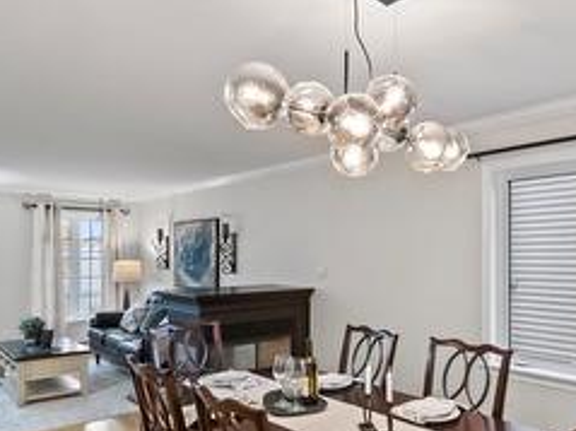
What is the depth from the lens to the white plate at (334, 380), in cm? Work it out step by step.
Edge pixels: (318, 380), (355, 380)
Real span across the view ≈ 19.6 cm
Apparent span = 355 - 318 = 37 px
Focal length ≈ 510 px
Depth = focal length · real span / apparent span = 510 · 19.6 / 37 = 270.2 cm
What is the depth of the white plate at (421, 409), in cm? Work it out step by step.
Edge pixels: (392, 413), (460, 409)
Real span across the view ≈ 29.4 cm
Apparent span = √((460 - 392)² + (413 - 409)²) = 68 px
Depth = focal length · real span / apparent span = 510 · 29.4 / 68 = 220.5 cm
